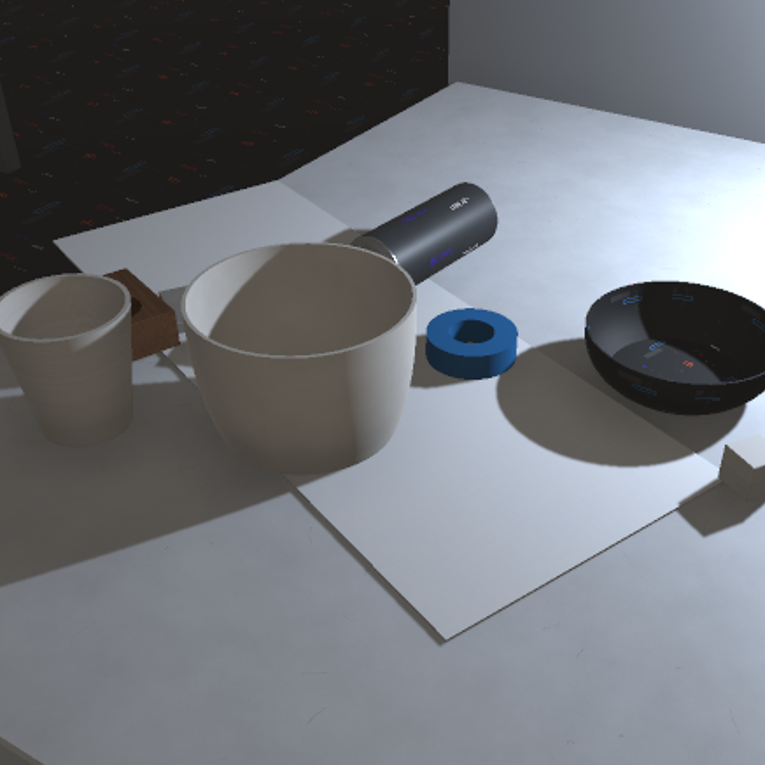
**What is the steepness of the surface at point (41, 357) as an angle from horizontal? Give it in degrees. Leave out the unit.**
82

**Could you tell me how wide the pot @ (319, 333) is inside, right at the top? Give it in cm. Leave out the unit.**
13.3

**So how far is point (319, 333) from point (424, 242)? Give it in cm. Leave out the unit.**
12.8

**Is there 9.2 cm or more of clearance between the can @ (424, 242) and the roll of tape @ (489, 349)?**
no

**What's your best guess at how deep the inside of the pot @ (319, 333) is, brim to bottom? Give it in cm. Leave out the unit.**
8.9

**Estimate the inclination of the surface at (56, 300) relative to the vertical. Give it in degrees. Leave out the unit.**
9

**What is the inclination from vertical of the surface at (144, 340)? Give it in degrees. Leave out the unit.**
0

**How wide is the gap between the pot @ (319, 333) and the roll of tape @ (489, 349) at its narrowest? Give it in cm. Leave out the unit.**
3.7

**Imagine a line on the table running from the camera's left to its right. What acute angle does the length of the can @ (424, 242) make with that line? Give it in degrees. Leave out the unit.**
50

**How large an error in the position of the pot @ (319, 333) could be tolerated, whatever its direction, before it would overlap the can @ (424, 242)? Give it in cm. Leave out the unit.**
7.9

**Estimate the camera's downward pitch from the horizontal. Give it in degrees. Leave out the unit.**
34

